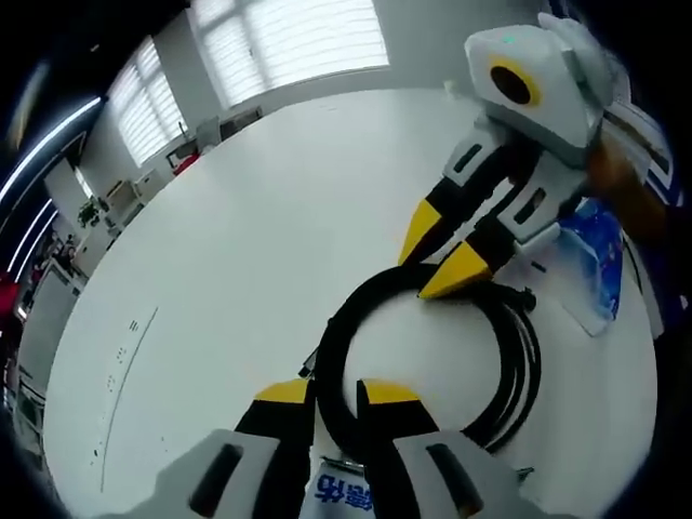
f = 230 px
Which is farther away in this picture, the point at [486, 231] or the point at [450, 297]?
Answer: the point at [450, 297]
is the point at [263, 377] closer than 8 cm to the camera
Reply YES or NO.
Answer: NO
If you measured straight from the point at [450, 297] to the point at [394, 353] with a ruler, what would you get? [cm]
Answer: 5.6 cm
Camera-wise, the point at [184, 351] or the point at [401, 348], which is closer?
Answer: the point at [401, 348]
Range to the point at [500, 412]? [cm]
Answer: 9.0 cm
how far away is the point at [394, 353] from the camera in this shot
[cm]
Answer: 13.3 cm
